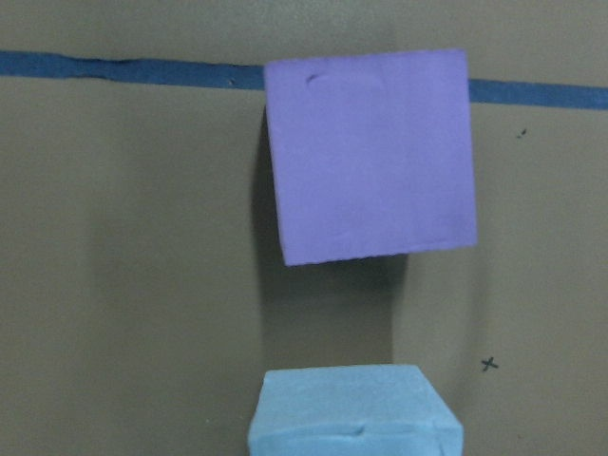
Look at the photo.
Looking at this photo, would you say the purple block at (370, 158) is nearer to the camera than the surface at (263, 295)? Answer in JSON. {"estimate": true}
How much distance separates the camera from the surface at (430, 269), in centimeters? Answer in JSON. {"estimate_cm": 19.6}
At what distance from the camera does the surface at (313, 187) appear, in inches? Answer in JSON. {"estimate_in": 5.0}
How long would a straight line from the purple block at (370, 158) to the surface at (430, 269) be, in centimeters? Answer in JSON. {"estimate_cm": 8.6}
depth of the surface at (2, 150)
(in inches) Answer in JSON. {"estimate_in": 6.8}
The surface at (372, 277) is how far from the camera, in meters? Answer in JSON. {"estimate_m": 0.193}
